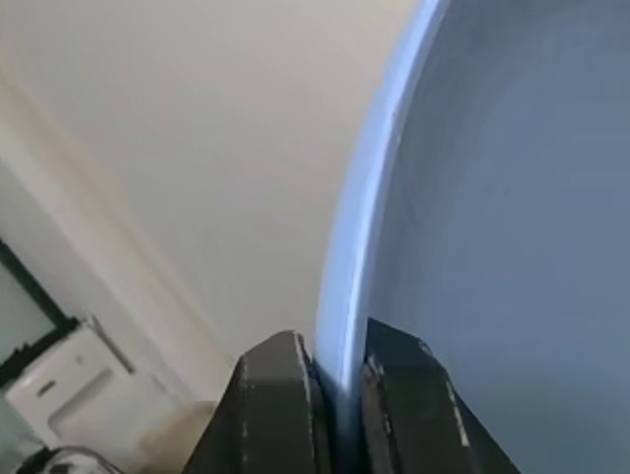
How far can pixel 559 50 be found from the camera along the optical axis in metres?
0.140

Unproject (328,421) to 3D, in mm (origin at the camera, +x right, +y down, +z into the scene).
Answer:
(1, 19, 79)

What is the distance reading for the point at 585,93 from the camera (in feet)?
0.480

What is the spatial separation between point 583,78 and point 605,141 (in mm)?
13

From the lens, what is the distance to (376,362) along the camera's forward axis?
0.259 ft

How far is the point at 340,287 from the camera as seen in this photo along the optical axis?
0.082 m

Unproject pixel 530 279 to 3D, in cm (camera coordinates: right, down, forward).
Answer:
(3.6, 0.7, 13.4)

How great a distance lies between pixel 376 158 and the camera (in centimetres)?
8.5

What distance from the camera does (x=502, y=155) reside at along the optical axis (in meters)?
0.131

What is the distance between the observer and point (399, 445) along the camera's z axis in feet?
0.229

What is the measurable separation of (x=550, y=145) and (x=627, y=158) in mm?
24

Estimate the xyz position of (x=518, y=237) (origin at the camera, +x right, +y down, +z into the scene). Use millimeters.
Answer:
(34, 0, 133)

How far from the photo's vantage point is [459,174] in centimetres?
12.4

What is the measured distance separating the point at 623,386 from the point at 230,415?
104 mm

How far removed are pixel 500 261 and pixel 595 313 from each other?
1.13 inches

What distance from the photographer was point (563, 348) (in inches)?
5.50
